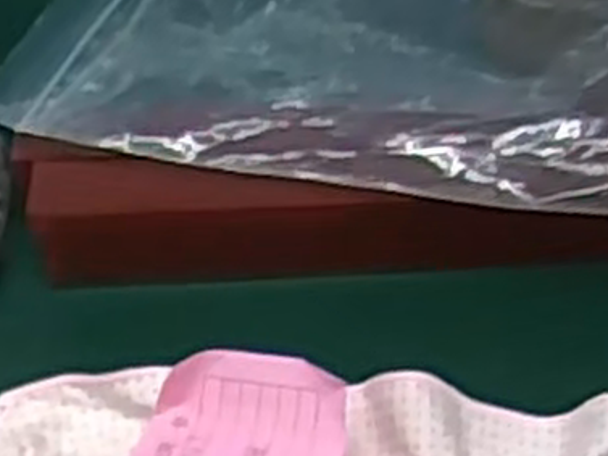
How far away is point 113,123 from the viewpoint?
43.9 cm

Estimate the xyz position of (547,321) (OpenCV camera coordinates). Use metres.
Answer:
(0.097, 0.037, 0.501)

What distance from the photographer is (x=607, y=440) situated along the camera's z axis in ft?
1.242

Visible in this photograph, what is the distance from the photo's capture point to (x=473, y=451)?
392 millimetres

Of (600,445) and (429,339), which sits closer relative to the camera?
(600,445)

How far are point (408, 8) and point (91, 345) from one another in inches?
7.27

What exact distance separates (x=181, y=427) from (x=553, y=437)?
117 millimetres

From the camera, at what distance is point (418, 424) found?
0.385m

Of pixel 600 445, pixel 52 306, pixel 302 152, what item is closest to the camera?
pixel 600 445

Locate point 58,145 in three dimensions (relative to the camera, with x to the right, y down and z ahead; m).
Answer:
(-0.082, -0.027, 0.443)

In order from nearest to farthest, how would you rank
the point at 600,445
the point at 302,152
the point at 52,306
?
the point at 600,445 < the point at 302,152 < the point at 52,306

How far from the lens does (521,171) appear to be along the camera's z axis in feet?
1.344

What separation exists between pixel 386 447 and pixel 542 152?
10.9 centimetres

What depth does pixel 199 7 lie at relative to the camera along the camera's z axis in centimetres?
52.1

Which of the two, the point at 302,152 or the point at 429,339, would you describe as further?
the point at 429,339

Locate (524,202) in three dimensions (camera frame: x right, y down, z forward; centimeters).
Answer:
(7.1, -0.8, 40.7)

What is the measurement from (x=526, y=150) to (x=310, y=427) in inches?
4.58

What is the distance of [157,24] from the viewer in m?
0.509

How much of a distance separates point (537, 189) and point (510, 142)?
0.019 meters

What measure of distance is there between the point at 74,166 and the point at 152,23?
0.315 feet

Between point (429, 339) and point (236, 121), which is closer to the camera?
point (236, 121)

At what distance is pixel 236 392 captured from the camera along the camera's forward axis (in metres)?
0.391

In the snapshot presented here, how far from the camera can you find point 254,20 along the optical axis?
0.514 m
